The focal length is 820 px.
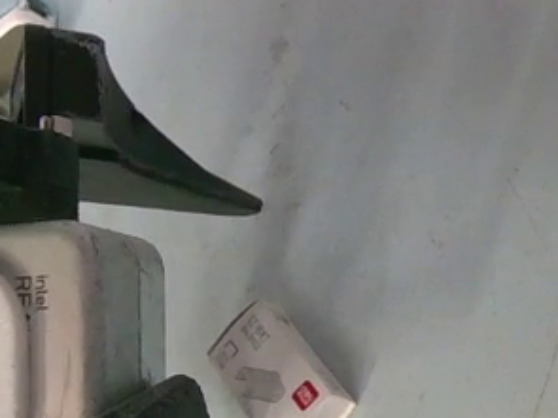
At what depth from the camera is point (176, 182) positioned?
26.0cm

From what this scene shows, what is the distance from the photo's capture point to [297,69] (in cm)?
36.9

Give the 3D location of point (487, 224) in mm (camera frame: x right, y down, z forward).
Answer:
(72, 5, 276)

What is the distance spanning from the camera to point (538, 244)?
261 millimetres

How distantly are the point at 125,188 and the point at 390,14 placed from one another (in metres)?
0.152

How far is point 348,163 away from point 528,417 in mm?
131

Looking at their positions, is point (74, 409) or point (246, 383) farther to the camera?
point (246, 383)

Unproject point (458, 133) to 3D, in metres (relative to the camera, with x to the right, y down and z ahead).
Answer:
(0.067, -0.028, 0.300)

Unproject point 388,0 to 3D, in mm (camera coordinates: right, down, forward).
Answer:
(48, -87, 351)

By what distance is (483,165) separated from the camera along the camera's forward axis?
0.287 meters

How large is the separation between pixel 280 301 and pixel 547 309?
0.366 ft

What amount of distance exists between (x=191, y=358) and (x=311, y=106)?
0.380 feet

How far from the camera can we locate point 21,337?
0.431 ft

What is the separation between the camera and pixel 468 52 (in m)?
0.312

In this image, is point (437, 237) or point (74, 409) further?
point (437, 237)

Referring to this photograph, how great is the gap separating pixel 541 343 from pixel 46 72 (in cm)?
15.8

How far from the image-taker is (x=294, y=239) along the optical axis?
33.1 centimetres

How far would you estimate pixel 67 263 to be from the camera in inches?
5.29

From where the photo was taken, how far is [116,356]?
0.460ft

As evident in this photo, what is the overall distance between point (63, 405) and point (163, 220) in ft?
0.842
